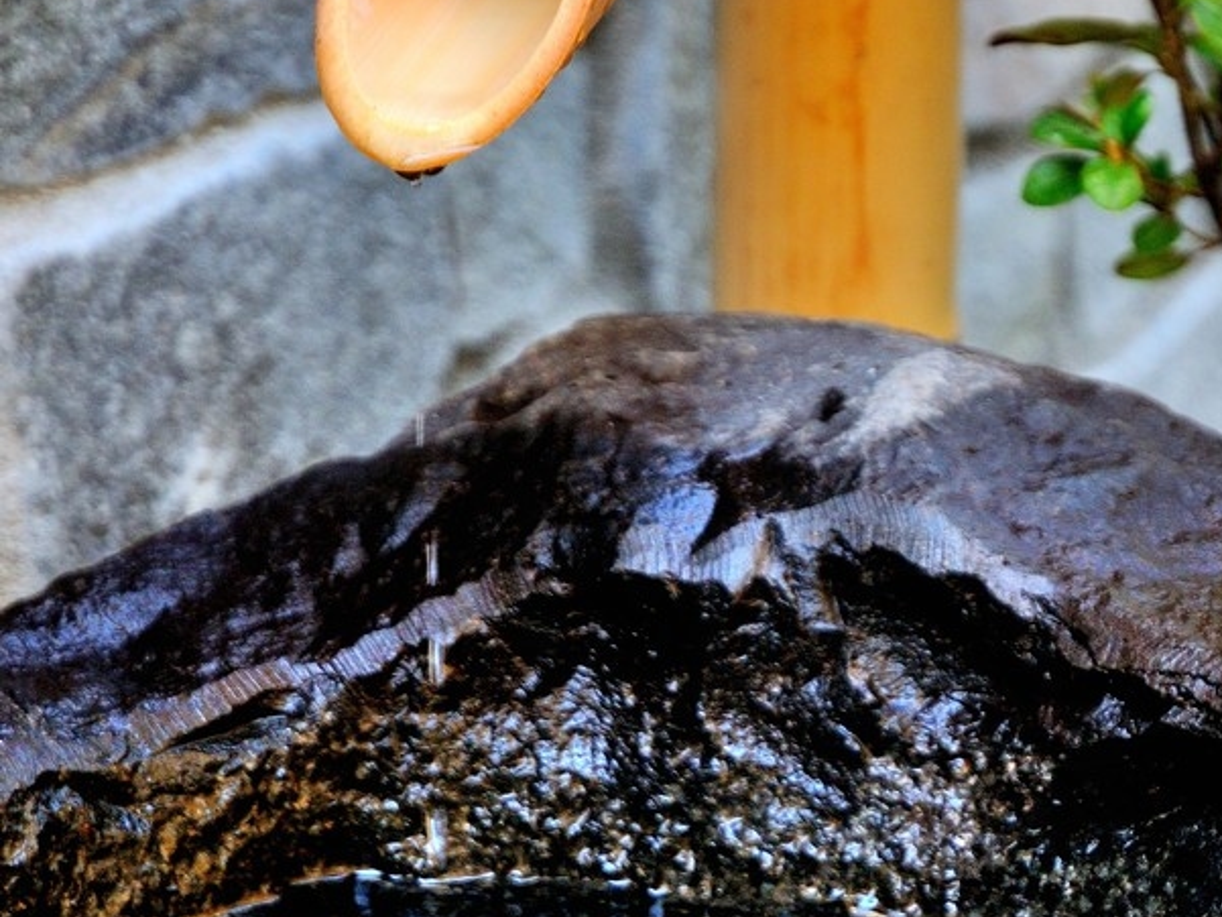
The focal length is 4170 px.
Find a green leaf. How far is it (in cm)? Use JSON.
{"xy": [1080, 35], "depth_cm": 106.6}
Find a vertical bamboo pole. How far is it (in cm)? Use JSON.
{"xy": [840, 45], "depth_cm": 102.3}
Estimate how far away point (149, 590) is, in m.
0.899
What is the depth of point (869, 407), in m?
0.898
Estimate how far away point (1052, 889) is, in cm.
86.7
